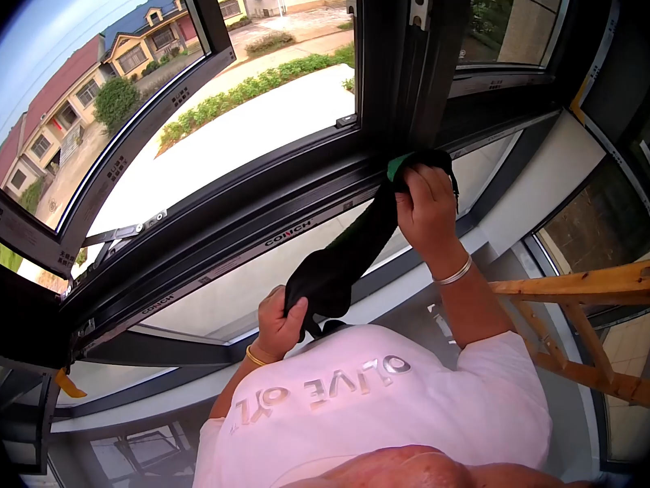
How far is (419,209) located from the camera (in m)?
0.276

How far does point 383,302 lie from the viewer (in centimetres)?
107.3

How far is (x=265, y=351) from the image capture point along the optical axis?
34.2cm

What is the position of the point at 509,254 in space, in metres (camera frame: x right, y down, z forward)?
(1.037, 0.055, 1.124)

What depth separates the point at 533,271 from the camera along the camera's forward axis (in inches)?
39.91

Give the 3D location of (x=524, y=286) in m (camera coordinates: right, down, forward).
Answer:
(0.625, 0.132, 0.591)

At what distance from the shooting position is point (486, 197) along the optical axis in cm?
96.1

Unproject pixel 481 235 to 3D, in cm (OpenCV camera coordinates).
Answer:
(81.6, -4.4, 111.6)

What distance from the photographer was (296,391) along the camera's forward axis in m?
0.244

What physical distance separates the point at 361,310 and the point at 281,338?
30.81 inches

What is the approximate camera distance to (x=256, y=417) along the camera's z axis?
0.221m

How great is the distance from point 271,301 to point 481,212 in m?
1.126

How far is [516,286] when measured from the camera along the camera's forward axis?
2.080 ft

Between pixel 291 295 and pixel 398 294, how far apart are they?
2.822ft

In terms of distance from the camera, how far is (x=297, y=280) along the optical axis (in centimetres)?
33.1
